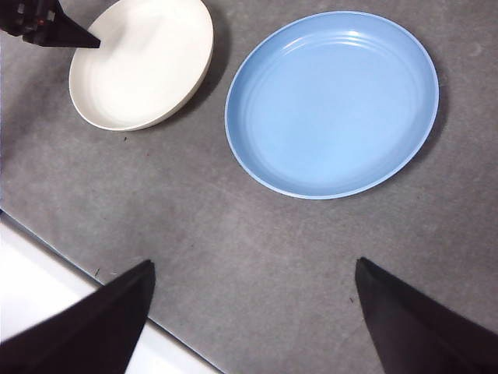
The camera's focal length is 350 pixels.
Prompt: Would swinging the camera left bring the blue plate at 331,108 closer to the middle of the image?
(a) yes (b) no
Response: (b) no

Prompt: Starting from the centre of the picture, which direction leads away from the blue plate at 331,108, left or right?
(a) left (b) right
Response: (a) left

